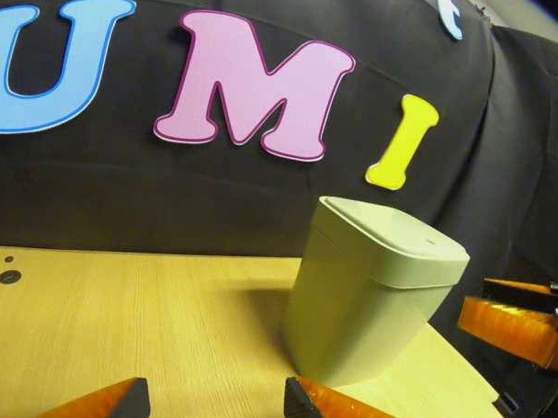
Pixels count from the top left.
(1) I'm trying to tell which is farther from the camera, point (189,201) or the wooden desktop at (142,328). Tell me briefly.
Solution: Comparing the wooden desktop at (142,328) and point (189,201), the more distant object is point (189,201).
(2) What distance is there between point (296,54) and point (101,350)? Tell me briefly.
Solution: From point (296,54) to point (101,350) it is 69.7 cm.
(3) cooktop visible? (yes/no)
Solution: no
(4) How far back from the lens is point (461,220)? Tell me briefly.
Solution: Seen from the camera, point (461,220) lies at a depth of 93.3 cm.
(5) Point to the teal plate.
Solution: The camera can't see the teal plate from here.
